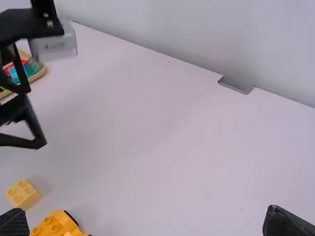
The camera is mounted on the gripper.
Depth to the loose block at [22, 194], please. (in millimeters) Roughly 312 millimetres from the viewpoint.
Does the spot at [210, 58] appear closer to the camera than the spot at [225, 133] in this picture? Nope.
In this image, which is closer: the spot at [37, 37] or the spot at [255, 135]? The spot at [37, 37] is closest.
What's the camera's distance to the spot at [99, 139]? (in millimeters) Close to 404 millimetres.
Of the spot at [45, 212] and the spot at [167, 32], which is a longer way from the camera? The spot at [167, 32].
